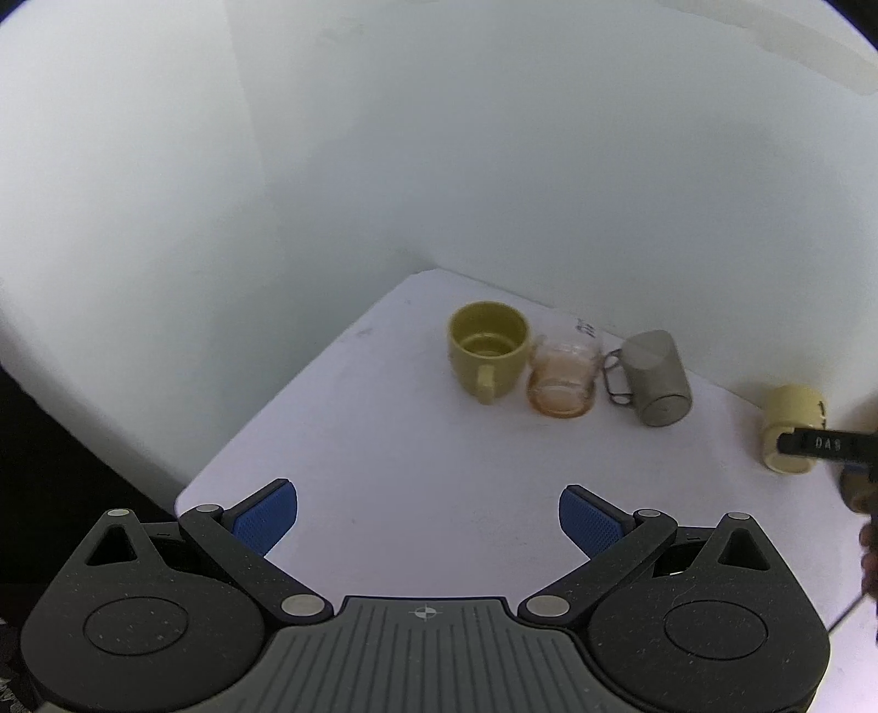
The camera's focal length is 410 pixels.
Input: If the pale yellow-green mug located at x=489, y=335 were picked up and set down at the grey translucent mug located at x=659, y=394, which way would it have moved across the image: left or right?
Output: right
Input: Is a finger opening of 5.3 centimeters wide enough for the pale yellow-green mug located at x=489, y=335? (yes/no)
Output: no
